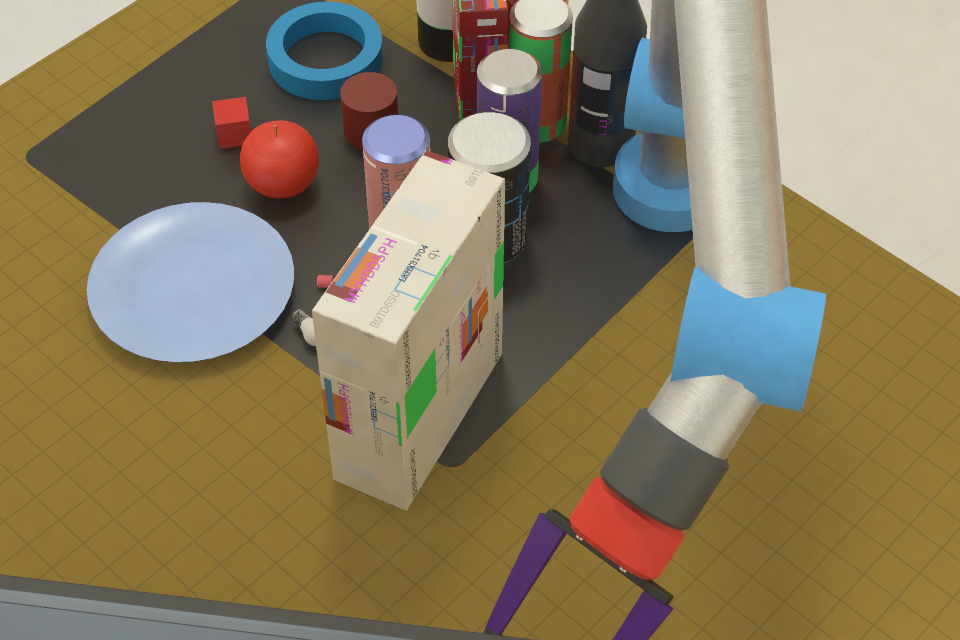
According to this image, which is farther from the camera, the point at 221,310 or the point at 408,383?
the point at 221,310

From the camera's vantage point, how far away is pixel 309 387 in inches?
51.84

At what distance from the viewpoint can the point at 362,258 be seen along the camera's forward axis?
44.29 inches

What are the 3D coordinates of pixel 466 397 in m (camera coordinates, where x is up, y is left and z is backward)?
(-0.060, 0.010, -1.284)

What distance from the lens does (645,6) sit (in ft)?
9.816

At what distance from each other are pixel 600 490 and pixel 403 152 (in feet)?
1.246

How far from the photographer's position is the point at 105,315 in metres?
1.343

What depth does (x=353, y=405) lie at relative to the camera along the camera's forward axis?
116.5 cm

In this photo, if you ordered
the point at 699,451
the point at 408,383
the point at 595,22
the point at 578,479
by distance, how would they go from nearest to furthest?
the point at 699,451, the point at 408,383, the point at 578,479, the point at 595,22

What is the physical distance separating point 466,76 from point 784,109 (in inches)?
59.75

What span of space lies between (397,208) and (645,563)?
12.22 inches

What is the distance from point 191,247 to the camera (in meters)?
1.400

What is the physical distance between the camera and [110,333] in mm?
1329

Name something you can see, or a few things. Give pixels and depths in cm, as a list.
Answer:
- box (412, 328): 110.1 cm
- plate (190, 282): 137.7 cm

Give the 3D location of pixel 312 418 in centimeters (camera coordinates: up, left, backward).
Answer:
(-7.7, 13.1, -129.8)

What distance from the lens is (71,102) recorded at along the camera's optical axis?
1.512 meters

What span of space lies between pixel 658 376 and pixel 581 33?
289mm
